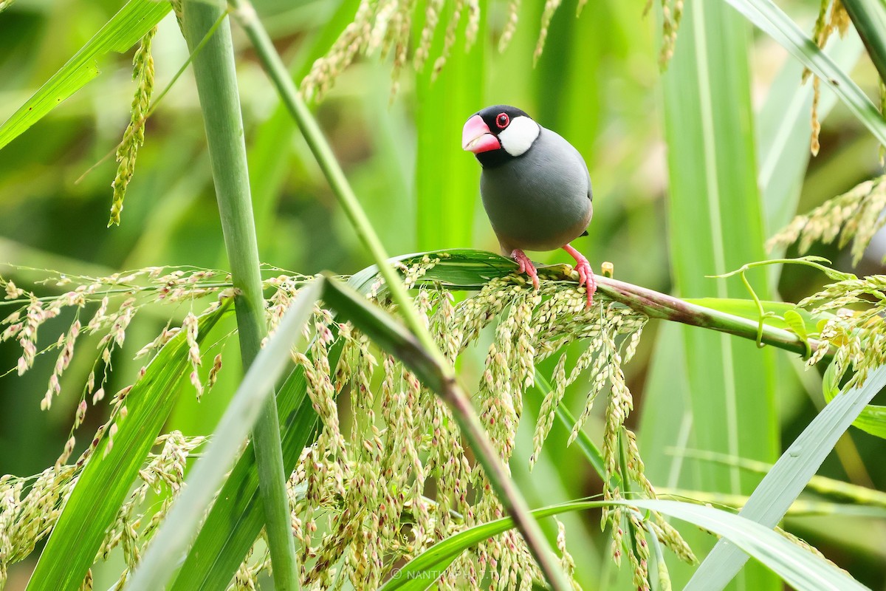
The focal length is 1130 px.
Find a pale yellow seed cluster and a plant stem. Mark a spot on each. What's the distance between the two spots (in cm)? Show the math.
Pale yellow seed cluster: pixel (134, 124), depth ≈ 45.0 cm
Plant stem: pixel (698, 315), depth ≈ 54.9 cm
Gap in the image plane ≈ 25.9 cm
Depth gap = 54.9 - 45.0 = 9.9 cm
Straight-line distance = sqrt(gap in the image plane^2 + depth gap^2) = sqrt(25.9^2 + 9.9^2) = 27.7 cm
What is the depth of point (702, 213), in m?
0.694
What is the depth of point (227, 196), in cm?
45.5
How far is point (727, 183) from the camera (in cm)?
69.2
